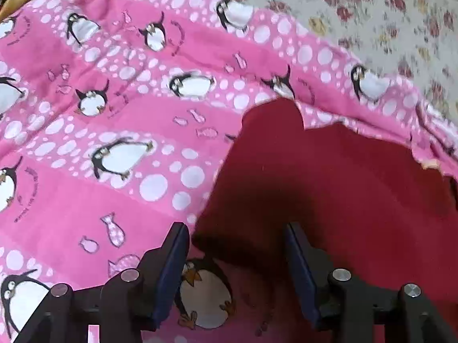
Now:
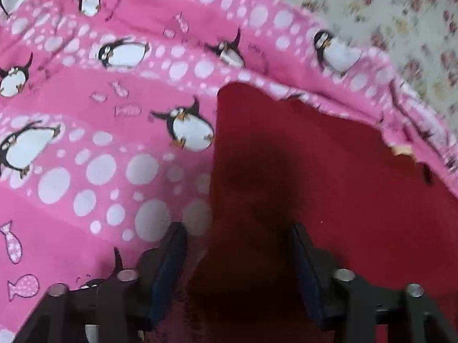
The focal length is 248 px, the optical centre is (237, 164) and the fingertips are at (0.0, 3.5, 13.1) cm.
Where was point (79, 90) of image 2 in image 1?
[159, 115]
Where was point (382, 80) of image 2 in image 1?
[409, 104]
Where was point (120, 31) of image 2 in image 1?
[186, 66]
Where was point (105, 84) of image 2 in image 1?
[183, 110]
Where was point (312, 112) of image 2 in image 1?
[347, 132]
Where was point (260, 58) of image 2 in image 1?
[307, 91]
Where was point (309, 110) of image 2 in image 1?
[344, 131]
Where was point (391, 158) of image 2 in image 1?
[420, 172]
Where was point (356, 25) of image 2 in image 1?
[385, 57]
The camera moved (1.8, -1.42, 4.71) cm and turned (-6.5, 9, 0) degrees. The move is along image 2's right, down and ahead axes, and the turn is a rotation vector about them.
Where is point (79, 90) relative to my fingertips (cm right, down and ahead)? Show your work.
Same point in image 1: (159, 115)
Lens distortion: too large to triangulate
Depth by eye ≈ 16.5 cm
Right of the camera ≈ -12.7 cm
Down from the camera ≈ -5.9 cm
From the fingertips = (right, down, depth) - fingertips = (-12.7, -5.9, 16.5) - (0.0, 3.5, 13.1) = (-12.7, -9.4, 3.4) cm
Between the fingers? no
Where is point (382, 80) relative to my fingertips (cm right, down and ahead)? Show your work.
Same point in image 1: (409, 104)
Lens distortion: too large to triangulate
Depth by eye ≈ 23.2 cm
Right of the camera ≈ 16.3 cm
Down from the camera ≈ -9.4 cm
From the fingertips = (right, down, depth) - fingertips = (16.3, -9.4, 23.2) - (0.0, 3.5, 13.1) = (16.3, -12.9, 10.1) cm
Between the fingers? no
